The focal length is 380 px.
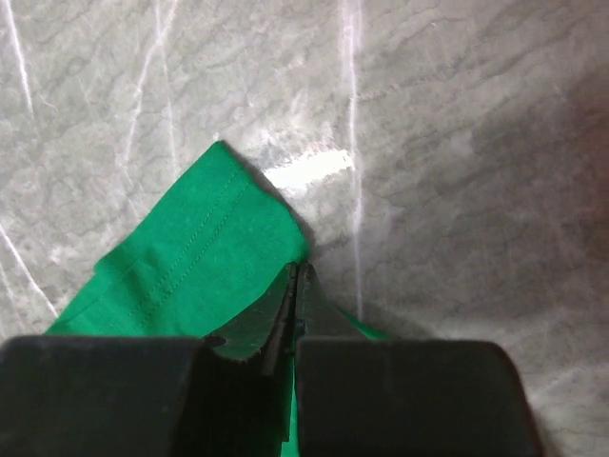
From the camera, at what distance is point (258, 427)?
0.201ft

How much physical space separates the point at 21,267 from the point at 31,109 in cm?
8.6

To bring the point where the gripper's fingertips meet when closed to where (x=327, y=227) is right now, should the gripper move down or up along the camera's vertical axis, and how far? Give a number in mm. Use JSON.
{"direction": "up", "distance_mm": 18}

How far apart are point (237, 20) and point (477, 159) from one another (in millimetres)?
95

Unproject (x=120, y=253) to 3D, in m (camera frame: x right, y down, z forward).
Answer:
(-0.089, 0.013, 0.173)

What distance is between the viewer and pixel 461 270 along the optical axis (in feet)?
0.434

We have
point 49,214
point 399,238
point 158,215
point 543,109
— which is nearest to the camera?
point 543,109

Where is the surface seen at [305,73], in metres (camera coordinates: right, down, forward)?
(-0.002, -0.053, 0.129)

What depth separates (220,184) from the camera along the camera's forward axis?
0.148 metres

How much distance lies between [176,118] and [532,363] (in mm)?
163

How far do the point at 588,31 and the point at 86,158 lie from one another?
191 millimetres

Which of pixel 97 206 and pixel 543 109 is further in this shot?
pixel 97 206

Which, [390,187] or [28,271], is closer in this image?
[390,187]

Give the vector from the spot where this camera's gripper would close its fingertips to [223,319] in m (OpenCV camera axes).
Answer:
(-0.034, 0.023, 0.016)

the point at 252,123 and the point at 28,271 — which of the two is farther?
the point at 28,271

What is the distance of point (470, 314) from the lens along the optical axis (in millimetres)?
135

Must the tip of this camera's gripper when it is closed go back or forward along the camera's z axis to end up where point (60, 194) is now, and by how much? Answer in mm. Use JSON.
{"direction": "forward", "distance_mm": 27}

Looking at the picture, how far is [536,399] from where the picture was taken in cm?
13.7

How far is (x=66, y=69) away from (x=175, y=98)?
5.4cm

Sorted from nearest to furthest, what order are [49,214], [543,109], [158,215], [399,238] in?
1. [543,109]
2. [399,238]
3. [158,215]
4. [49,214]

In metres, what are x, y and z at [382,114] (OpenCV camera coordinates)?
(0.023, -0.037, 0.125)

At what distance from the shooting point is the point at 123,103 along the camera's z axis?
152 mm

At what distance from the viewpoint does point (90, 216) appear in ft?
0.573

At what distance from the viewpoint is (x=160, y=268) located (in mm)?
167

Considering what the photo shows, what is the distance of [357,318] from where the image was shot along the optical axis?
149mm

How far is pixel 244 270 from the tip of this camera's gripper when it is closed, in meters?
0.024
